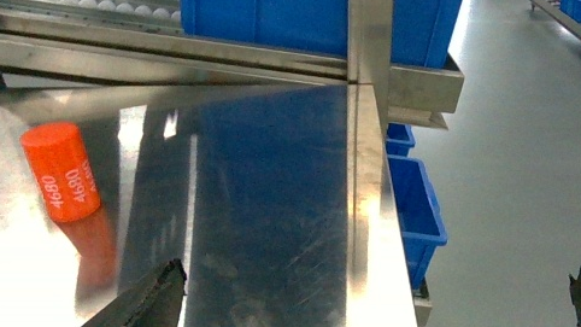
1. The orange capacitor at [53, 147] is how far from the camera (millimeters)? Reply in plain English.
The orange capacitor at [53, 147] sits 411 mm from the camera.
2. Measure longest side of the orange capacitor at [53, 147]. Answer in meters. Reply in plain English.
Taking its longest dimension, the orange capacitor at [53, 147] measures about 0.091 m.
